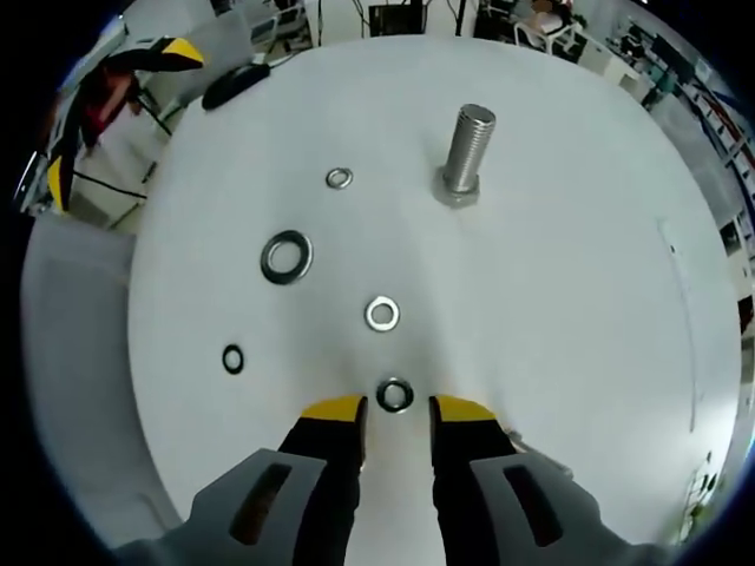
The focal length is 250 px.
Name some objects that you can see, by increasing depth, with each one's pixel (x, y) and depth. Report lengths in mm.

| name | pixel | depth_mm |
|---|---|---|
| metal washer | [380, 301] | 137 |
| black rubber ring | [306, 249] | 146 |
| metal washer | [330, 179] | 162 |

